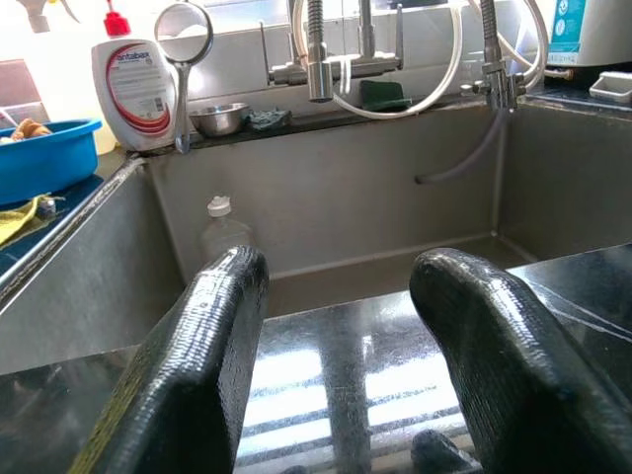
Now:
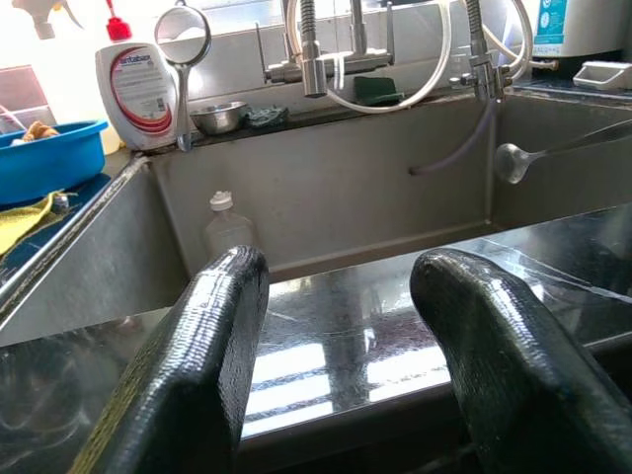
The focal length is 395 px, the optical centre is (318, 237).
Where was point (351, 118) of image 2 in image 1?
[356, 123]
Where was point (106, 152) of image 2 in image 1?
[99, 153]
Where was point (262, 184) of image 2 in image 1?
[262, 189]
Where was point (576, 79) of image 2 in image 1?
[592, 90]
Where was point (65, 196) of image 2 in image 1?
[52, 199]
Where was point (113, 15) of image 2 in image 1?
[111, 9]
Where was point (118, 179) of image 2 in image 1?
[110, 182]
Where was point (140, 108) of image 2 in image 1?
[137, 107]
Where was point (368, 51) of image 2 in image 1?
[376, 55]
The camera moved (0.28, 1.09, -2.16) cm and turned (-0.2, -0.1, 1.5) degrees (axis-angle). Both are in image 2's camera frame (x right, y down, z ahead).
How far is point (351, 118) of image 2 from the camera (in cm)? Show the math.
Same point in image 1: (356, 123)
Lens distortion: small
Without the rotation = (356, 123) rotated by (0.2, 0.1, -1.5) degrees = (354, 121)
Parallax in x = 354 - 351 = 3 px, too small to triangulate
Estimated depth ≈ 57.1 cm
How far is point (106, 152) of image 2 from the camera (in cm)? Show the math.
Same point in image 1: (99, 153)
Lens distortion: small
Without the rotation = (99, 153) rotated by (0.2, 0.1, -1.5) degrees = (98, 157)
Parallax in x = 98 - 106 = -8 px, too small to triangulate
Estimated depth ≈ 54.7 cm
